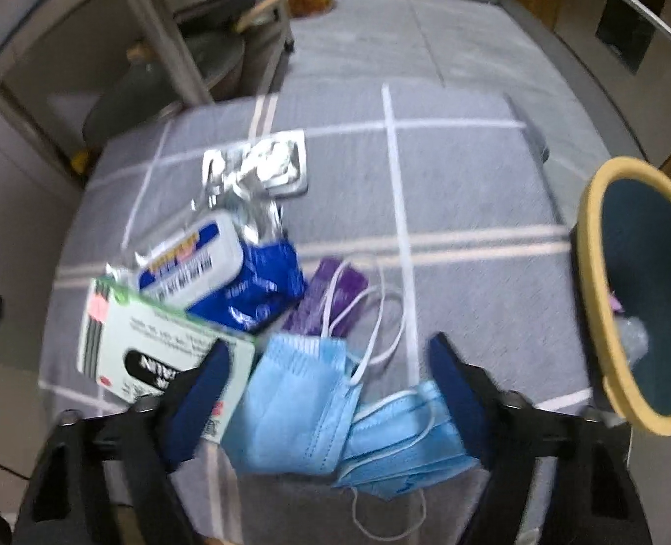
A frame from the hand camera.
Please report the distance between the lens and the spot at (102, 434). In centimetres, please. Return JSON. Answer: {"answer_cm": 5.7}
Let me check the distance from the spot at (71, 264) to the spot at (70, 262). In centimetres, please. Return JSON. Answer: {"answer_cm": 0.4}
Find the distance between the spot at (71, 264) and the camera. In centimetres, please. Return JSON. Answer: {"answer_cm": 23.8}
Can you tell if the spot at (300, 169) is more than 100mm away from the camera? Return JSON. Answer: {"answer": true}
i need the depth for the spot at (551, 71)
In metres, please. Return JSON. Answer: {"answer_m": 0.604}
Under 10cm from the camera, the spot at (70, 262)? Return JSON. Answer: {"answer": false}
